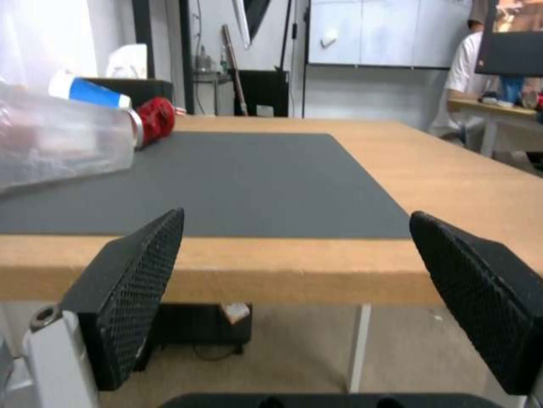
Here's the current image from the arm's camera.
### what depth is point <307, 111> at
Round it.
288 centimetres or so.

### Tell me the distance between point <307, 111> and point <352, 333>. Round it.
Estimated: 201 centimetres.

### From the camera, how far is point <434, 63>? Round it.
246 centimetres or so.

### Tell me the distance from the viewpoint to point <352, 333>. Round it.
Around 125 centimetres.

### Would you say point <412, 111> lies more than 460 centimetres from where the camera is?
No

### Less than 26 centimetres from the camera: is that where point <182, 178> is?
No

